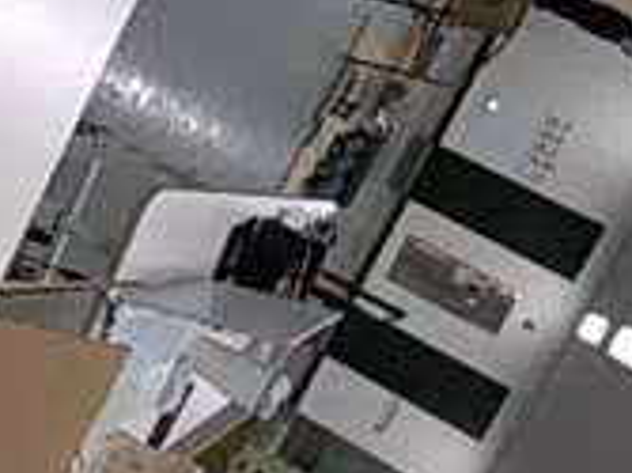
[request] I want to know how far the point at (509,463) is from the camera.
[reply] I'd estimate 32.2 feet.
[request] What's the range from the camera to the point at (444,418)?
[reply] Roughly 35.1 feet from the viewpoint.
[request] dist the point at (281,130) to the point at (5,225)?
[reply] About 11.9 feet, straight-line.
[request] What distance separates the point at (444,418) from the point at (584,255)?
[reply] approx 8.8 feet
